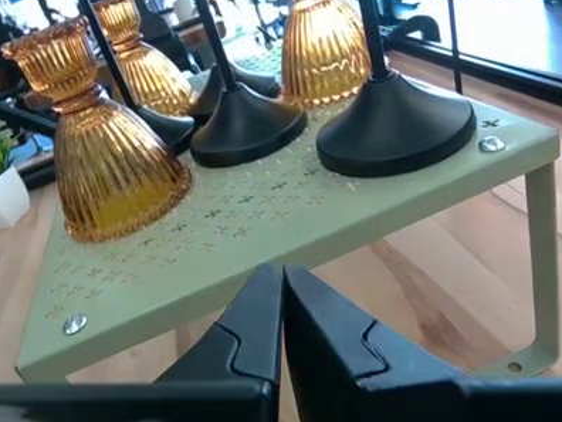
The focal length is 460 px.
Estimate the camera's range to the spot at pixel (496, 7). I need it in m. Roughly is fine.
3.72 m

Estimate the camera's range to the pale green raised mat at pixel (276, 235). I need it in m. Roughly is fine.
0.18 m

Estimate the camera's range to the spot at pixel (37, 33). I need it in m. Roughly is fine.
0.19 m

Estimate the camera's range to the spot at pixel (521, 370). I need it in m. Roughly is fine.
0.25 m

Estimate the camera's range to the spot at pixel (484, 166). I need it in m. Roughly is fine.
0.18 m

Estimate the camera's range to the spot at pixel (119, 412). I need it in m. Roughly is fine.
0.03 m

